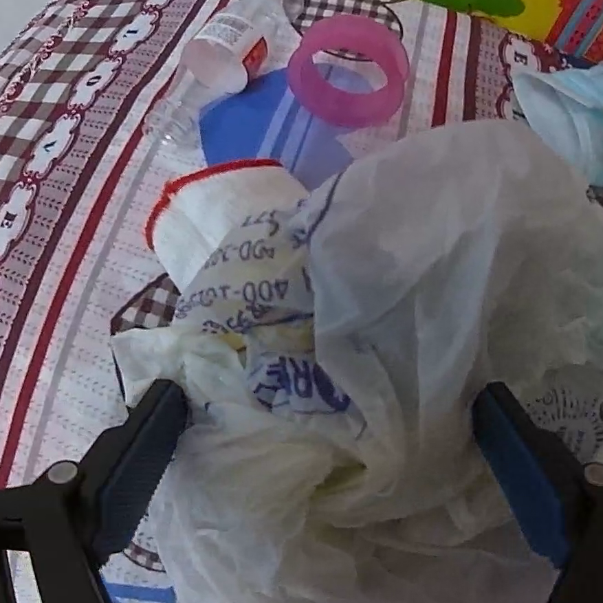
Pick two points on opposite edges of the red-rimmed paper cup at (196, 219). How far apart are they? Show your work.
Physical span ~ 4.5 cm
Edges: (153, 250), (275, 163)
Apparent span = sqrt((275 - 153)**2 + (250 - 163)**2) = 150 px
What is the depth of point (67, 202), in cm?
13.9
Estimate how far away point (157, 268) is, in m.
0.133
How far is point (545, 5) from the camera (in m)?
0.173
